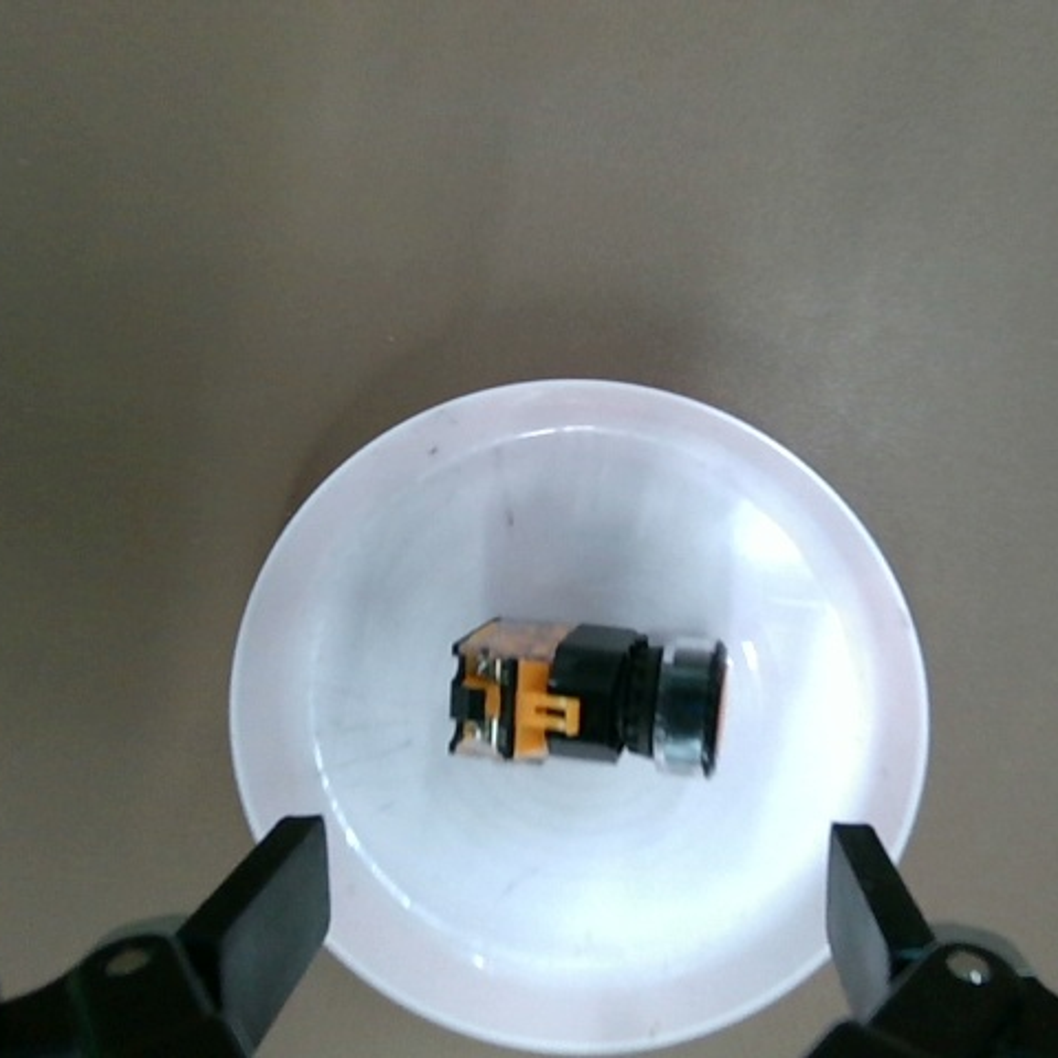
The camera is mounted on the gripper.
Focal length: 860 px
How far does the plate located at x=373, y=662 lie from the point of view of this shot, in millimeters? 239
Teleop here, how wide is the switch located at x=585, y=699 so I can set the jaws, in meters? 0.035
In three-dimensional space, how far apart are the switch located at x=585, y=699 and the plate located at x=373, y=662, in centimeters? 7.1
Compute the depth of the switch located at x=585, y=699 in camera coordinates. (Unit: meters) 0.204
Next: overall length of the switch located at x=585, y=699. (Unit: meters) 0.066
